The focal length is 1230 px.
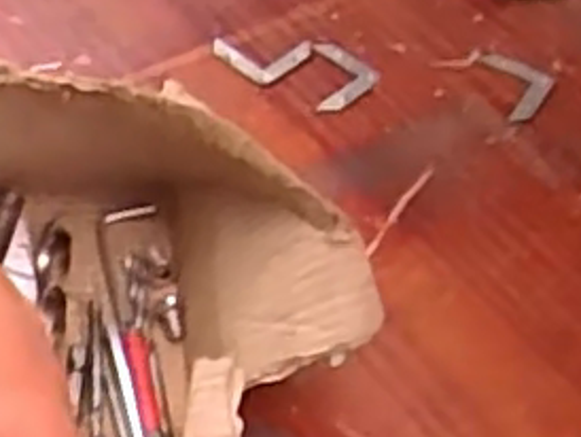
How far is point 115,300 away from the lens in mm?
395

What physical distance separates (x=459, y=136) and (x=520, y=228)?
4.7cm

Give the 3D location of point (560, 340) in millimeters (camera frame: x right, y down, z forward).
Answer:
(89, 40, 396)

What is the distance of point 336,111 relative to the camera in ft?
1.527

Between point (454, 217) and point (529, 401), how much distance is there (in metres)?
0.081

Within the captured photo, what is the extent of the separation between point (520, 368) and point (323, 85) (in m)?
0.144

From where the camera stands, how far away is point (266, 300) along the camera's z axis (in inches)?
14.00

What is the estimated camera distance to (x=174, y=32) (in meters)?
0.493

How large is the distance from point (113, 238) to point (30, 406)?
0.676 feet

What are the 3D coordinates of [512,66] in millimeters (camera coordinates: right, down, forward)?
(87, -59, 482)

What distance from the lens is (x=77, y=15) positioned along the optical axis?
1.604 ft

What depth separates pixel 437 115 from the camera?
0.464 m

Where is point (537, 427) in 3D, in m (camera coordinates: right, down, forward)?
(0.077, 0.065, 0.374)

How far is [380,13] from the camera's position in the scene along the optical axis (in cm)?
50.4

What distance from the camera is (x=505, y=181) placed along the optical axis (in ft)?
1.456

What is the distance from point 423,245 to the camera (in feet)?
1.392
